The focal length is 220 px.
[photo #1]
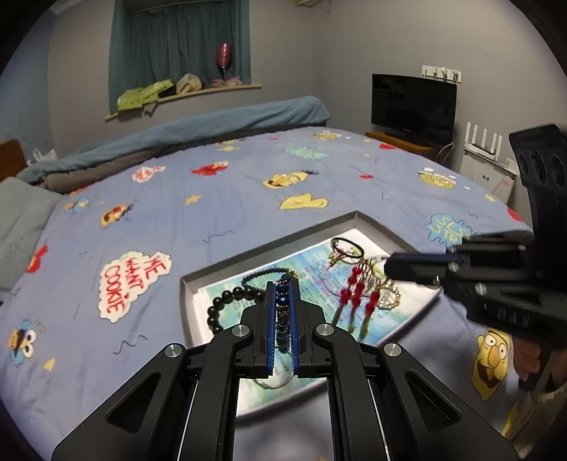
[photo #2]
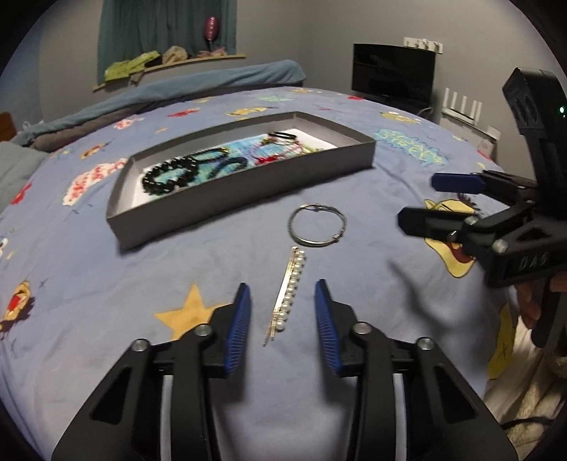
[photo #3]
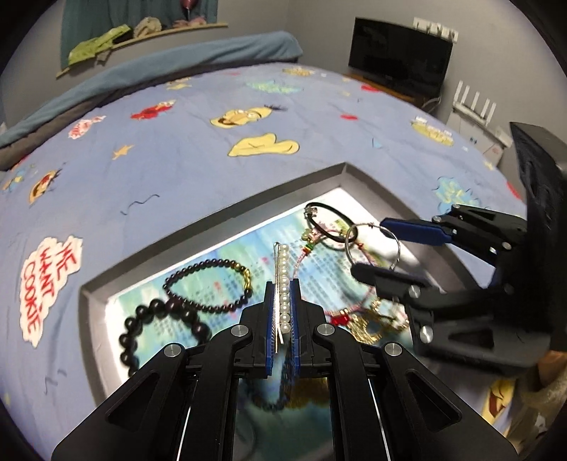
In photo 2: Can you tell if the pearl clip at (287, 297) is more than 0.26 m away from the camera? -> Nope.
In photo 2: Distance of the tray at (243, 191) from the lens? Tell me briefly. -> 0.184 m or so.
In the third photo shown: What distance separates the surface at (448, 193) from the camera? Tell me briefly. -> I'd say 0.259 m.
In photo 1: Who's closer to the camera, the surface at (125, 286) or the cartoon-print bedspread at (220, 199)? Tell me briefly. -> The surface at (125, 286) is closer to the camera.
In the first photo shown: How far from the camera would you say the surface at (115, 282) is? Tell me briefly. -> I'd say 0.283 m.
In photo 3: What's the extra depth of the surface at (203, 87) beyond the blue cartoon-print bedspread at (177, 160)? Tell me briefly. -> Estimated 0.260 m.
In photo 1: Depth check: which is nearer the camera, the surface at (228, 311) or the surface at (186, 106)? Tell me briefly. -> The closer one is the surface at (228, 311).
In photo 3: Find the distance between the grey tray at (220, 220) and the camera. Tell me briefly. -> Looks like 0.177 m.
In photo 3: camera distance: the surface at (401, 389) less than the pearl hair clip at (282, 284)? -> Yep.
